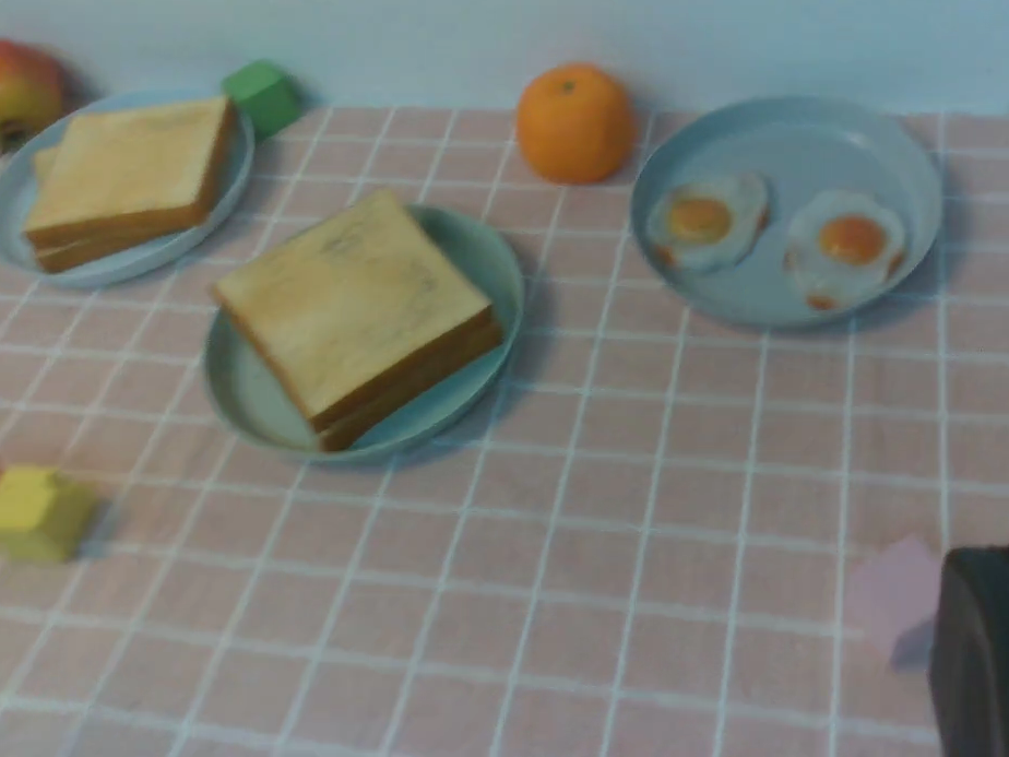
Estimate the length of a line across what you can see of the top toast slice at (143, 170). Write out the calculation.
Actual size ≈ 12.3 cm
Edges: (42, 183), (225, 160)
Size in the image = √((225 − 42)² + (183 − 160)²) = 184 px
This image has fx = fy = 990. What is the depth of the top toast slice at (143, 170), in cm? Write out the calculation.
Depth = focal length × actual size ÷ size in the image = 990 × 12.3 ÷ 184 = 66.2 cm
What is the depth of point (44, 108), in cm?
73.9
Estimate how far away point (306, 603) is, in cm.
49.4
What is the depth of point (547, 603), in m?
0.480
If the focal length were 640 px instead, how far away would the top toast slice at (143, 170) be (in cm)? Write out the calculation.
Depth = focal length × actual size ÷ size in the image = 640 × 12.3 ÷ 184 = 42.8 cm
